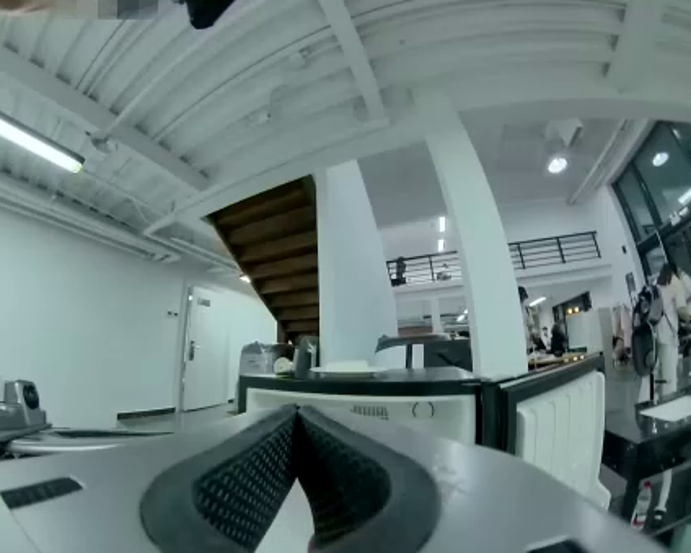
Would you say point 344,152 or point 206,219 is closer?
point 344,152

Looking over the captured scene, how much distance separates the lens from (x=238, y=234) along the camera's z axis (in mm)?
2822

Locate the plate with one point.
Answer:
(333, 372)

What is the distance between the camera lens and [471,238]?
1.24m

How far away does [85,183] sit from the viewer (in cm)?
175.0

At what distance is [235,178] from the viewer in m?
2.06

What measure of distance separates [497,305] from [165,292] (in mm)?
4291

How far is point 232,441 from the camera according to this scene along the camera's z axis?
0.06m

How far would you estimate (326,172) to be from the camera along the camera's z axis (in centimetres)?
203.5

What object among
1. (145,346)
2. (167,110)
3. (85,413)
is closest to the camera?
(167,110)

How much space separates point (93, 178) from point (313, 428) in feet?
10.83

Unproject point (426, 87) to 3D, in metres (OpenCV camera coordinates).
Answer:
(0.662, -1.420, 1.616)

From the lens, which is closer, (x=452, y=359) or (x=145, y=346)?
(x=452, y=359)

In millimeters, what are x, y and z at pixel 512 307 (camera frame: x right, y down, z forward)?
(795, 138, 1084)

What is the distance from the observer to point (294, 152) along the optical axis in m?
1.87

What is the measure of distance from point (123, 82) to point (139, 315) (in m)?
3.15

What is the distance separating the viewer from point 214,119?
1631 mm

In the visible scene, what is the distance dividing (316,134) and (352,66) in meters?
0.63
